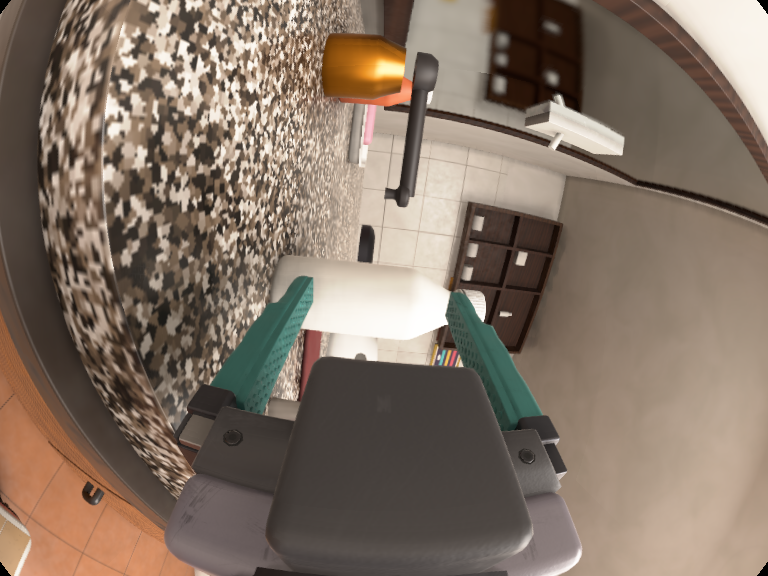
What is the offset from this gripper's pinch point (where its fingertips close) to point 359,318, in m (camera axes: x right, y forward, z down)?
(-0.015, 0.024, 0.015)

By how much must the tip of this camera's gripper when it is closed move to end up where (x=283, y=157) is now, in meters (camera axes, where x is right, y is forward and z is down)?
(-0.068, 0.007, -0.096)

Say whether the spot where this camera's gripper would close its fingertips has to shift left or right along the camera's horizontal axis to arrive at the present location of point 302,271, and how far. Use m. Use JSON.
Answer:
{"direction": "left", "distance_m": 0.055}

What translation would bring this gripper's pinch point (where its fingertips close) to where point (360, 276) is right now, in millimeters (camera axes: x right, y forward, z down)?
(-14, 27, -13)

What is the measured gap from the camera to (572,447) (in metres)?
1.567

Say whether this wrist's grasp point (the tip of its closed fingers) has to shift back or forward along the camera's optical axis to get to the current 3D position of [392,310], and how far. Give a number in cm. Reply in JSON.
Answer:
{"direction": "forward", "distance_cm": 2.3}

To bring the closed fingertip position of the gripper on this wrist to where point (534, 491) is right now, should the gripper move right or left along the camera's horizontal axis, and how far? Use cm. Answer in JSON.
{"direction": "right", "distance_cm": 3.4}

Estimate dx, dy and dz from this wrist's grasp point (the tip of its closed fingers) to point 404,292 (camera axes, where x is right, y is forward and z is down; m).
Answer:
(0.016, 0.024, -0.002)

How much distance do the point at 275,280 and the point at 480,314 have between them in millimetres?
152

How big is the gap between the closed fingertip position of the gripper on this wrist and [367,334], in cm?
4.8

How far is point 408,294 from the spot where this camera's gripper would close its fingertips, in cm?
3.0

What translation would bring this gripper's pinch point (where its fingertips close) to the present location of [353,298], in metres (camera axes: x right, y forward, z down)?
(-0.019, 0.021, 0.002)

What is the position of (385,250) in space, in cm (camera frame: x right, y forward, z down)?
(1.2, 234.3, -31.1)

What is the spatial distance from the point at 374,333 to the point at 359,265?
5.0 cm

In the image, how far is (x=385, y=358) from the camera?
279.5 cm

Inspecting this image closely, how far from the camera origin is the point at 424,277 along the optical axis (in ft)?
0.681

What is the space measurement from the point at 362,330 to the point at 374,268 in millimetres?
45

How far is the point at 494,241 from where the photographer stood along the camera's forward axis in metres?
2.197

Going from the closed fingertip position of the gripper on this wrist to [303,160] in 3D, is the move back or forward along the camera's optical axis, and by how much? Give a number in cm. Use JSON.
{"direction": "forward", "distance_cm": 5.6}

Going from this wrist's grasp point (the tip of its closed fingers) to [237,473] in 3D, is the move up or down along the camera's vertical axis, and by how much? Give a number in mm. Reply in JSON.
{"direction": "down", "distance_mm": 31}
